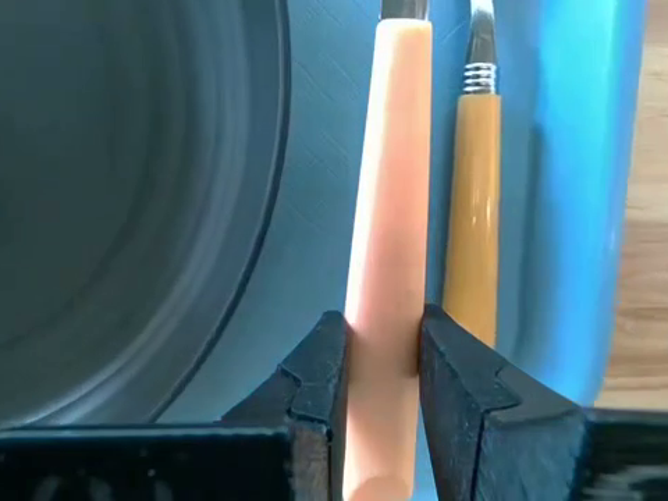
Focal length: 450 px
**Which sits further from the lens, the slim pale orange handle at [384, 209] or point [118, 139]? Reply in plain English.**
Of point [118, 139] and the slim pale orange handle at [384, 209], the more remote from the camera is point [118, 139].

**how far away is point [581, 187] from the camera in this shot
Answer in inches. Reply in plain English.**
Point [581, 187] is at a depth of 5.4 inches.

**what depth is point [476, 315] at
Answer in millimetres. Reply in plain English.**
The camera sees point [476, 315] at a depth of 150 millimetres.

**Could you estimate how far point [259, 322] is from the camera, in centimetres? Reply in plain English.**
Point [259, 322] sits 15.5 centimetres from the camera.

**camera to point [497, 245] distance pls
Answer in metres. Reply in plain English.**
Along the camera's viewing axis, point [497, 245] is 0.149 metres out.

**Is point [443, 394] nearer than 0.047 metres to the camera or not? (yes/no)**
No

